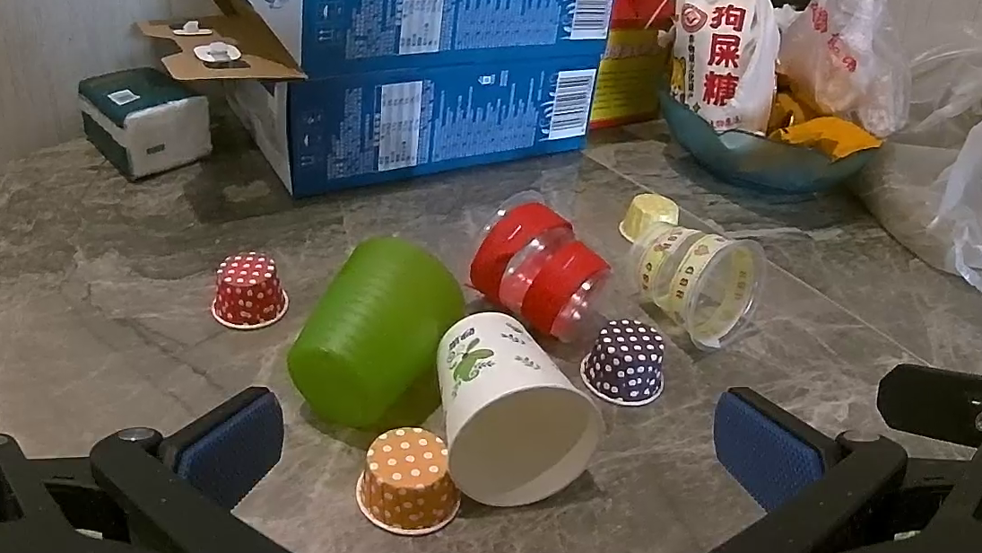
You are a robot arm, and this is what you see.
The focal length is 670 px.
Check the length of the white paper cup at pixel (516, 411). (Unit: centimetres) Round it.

Around 10 cm.

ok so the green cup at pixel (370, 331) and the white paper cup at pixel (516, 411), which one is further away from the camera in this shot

The green cup.

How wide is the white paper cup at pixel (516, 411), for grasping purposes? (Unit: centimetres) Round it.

Around 6 cm.

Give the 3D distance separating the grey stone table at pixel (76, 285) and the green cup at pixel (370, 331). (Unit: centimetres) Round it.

Around 25 cm.

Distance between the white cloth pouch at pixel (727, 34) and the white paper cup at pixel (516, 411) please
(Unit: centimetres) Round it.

Around 45 cm.

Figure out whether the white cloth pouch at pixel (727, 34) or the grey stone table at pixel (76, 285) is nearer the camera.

The grey stone table.

